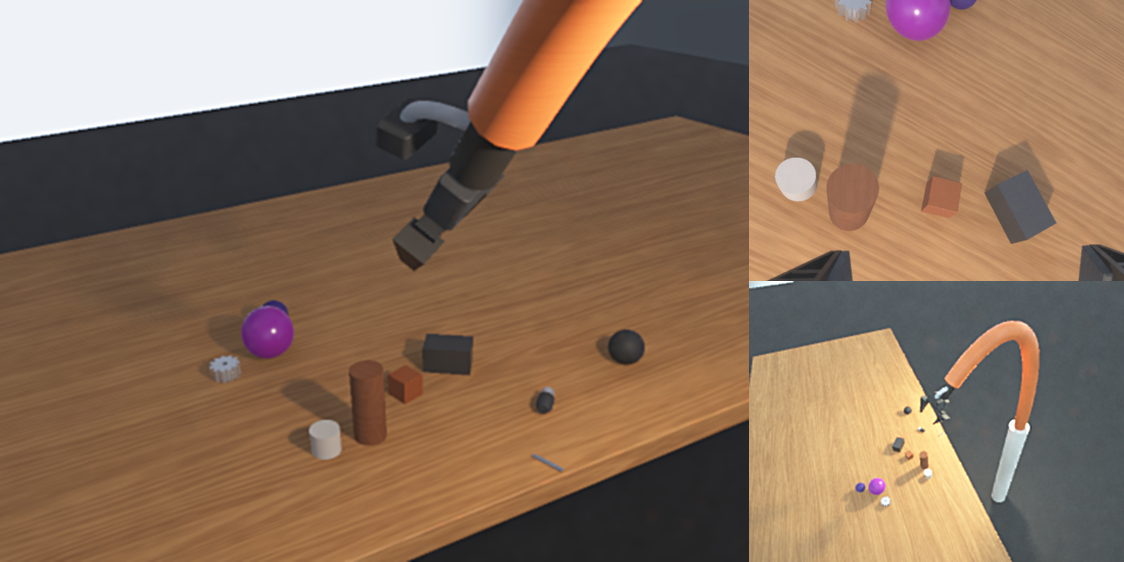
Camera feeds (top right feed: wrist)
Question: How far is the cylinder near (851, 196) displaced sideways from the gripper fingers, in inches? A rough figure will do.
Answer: Looks like 3 in to the left.

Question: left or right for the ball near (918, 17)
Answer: I'd say left.

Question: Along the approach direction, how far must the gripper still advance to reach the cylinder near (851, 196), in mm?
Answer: 143 mm ahead.

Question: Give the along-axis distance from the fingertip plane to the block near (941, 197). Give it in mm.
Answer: Around 215 mm forward.

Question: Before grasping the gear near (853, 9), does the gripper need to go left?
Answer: Yes

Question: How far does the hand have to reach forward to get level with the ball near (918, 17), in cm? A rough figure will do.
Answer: Estimated 29 cm.

